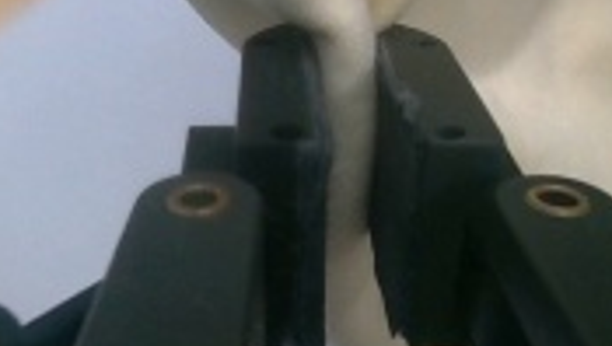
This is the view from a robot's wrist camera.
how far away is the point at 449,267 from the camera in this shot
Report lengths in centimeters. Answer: 8.5 cm.
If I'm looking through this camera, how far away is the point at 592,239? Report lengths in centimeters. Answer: 7.0 cm.
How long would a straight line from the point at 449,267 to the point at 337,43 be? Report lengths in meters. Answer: 0.034 m.
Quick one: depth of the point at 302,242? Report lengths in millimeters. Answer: 84 mm.
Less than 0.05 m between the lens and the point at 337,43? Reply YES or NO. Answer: NO.
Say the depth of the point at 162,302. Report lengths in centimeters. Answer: 6.2 cm.
